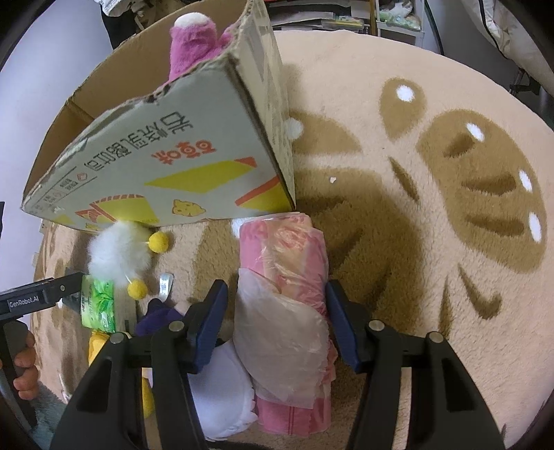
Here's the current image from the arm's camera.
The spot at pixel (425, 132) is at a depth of 5.1 in.
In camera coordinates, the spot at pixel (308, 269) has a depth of 4.3 in.
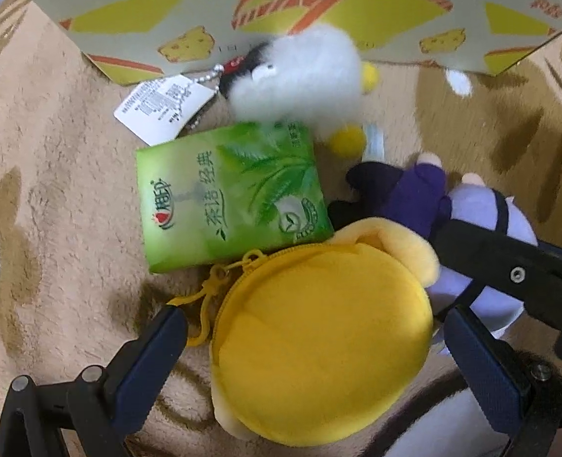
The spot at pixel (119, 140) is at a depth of 5.6 in.
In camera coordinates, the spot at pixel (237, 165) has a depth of 4.4 in.
